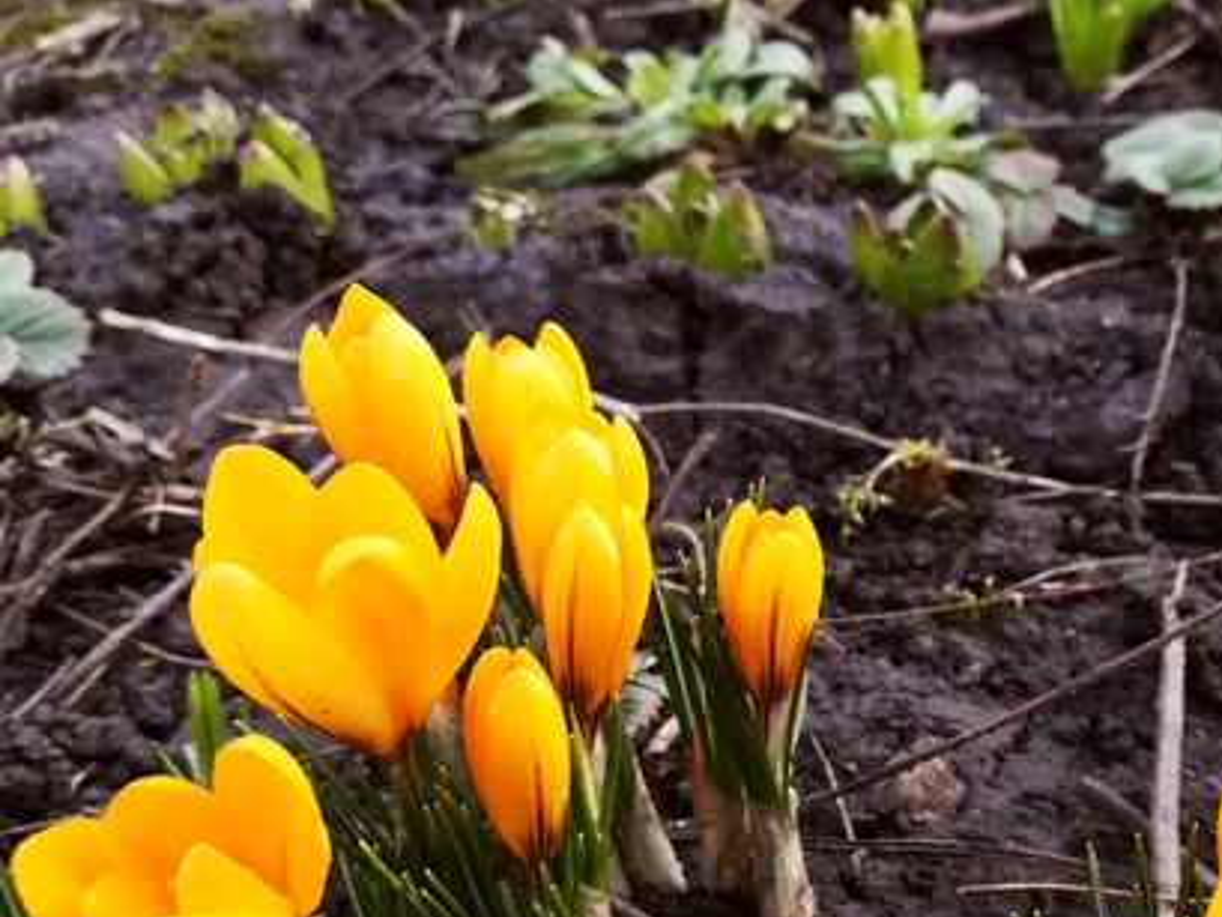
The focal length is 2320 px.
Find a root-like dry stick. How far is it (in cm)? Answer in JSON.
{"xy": [1163, 643], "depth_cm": 42.9}
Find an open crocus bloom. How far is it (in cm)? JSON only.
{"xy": [339, 592], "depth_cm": 31.7}
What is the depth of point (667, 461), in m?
0.56
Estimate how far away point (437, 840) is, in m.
0.34
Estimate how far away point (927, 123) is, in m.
0.66
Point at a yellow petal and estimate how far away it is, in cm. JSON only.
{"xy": [288, 661], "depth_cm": 32.0}
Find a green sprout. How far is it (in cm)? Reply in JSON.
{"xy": [640, 109], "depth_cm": 71.3}
